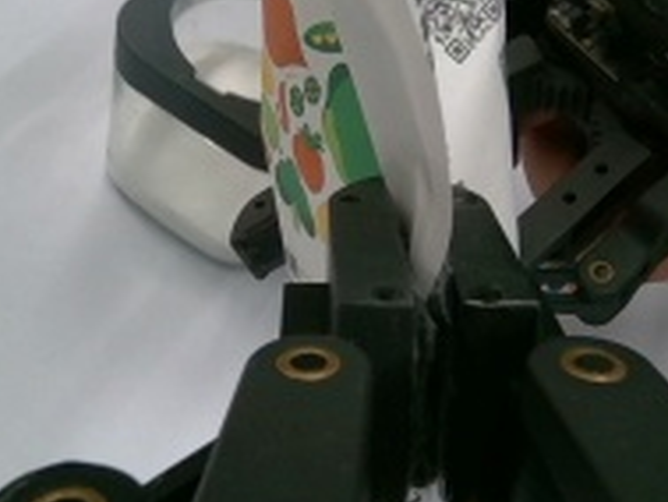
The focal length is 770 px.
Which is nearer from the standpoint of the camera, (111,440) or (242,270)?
(111,440)

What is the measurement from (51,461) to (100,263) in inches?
2.75

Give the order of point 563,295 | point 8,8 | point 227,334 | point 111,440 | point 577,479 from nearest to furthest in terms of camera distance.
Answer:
point 577,479 → point 563,295 → point 111,440 → point 227,334 → point 8,8

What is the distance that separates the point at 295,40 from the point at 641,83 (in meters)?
0.086

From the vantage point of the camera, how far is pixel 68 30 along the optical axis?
1.039 feet

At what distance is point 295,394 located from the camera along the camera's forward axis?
7.1 centimetres

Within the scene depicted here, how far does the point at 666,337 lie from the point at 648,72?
19.2 cm

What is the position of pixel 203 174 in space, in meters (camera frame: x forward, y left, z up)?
(0.246, 0.042, 0.024)

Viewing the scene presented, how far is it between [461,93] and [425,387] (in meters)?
0.044

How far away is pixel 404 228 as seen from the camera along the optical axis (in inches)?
4.07

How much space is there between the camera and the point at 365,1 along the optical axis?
93 millimetres

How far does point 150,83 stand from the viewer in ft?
0.727

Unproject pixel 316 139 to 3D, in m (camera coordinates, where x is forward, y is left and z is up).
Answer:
(0.134, 0.003, 0.020)

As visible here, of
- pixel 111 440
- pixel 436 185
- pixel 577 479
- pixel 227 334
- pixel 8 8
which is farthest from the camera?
pixel 8 8

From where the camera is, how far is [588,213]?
16.9 cm

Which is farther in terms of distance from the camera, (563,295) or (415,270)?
(563,295)

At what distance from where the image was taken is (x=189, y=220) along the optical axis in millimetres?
271

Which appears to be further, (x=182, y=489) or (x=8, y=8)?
(x=8, y=8)

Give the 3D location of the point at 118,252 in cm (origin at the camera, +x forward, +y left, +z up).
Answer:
(27.6, 7.8, -0.1)

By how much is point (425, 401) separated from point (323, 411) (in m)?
0.027

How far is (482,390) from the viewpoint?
0.276ft

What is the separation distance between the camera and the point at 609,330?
0.323 metres

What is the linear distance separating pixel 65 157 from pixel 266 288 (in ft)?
0.299
